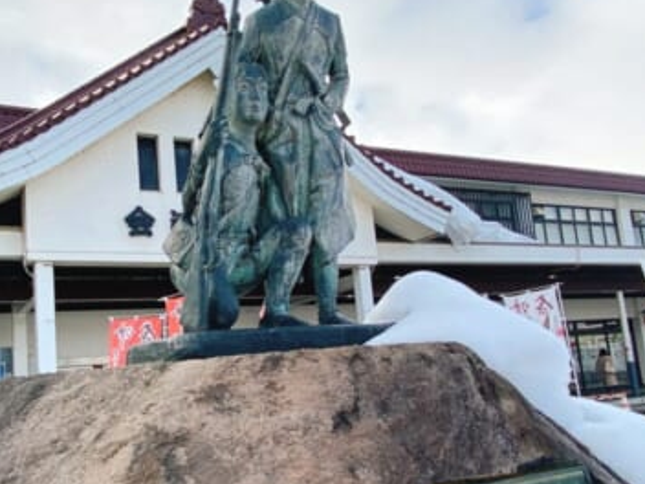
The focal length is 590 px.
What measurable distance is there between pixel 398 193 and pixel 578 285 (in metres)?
6.73

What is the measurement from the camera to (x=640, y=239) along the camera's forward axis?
59.4ft

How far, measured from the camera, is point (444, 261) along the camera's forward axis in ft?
35.5

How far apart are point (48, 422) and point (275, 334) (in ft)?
3.15

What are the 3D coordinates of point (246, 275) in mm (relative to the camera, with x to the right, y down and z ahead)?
(-381, 169, 2873)

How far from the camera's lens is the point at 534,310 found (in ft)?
35.1

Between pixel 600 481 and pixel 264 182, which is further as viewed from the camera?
pixel 264 182

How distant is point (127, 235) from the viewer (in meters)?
8.20

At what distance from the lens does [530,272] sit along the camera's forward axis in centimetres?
1343

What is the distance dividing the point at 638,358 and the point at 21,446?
61.9 ft

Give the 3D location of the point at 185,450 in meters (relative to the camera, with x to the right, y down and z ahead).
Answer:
(-0.42, 0.64, 1.71)

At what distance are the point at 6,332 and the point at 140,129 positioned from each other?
14.6 feet

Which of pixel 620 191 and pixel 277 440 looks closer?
pixel 277 440

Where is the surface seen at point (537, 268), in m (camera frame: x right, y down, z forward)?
(4.50, 0.61, 13.09)

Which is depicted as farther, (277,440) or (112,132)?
(112,132)

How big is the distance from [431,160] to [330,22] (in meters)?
11.5

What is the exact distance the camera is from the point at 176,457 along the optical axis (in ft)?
5.54

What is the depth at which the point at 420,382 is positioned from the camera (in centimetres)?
204

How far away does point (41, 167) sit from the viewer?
24.3 feet

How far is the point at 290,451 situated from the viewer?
1.74m

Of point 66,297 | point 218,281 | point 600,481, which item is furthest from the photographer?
point 66,297

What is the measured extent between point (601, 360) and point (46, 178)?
48.5 feet

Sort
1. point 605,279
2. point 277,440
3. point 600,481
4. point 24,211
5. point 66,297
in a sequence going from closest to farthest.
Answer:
point 277,440, point 600,481, point 24,211, point 66,297, point 605,279
